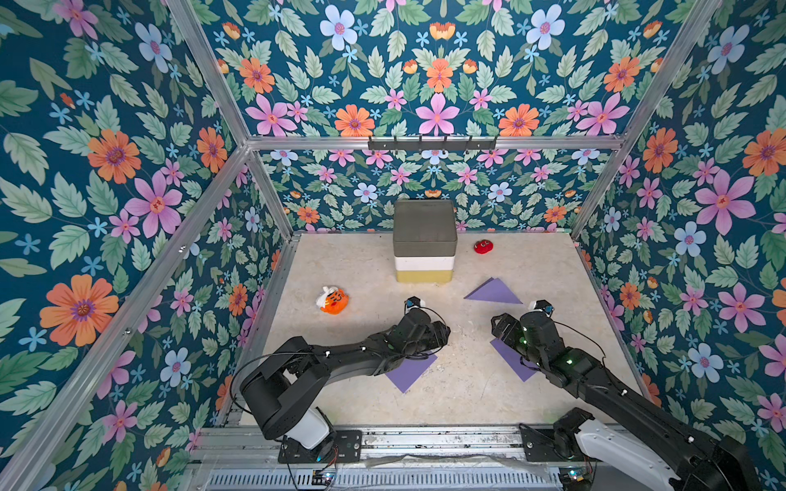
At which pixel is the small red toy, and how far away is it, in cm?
(482, 247), 113.8 cm
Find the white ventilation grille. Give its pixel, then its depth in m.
(454, 479), 0.713 m
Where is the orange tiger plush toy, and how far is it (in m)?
(332, 300), 0.964 m
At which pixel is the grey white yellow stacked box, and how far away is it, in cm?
(425, 230), 118.9 cm
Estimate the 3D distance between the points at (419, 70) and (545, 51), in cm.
32.6
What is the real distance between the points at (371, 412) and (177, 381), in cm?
47.7
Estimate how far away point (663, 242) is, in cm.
82.9
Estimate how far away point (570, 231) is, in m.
1.243
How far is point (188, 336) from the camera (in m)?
0.751
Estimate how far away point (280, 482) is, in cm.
71.3
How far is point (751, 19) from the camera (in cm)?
61.0
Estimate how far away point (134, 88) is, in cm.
60.5
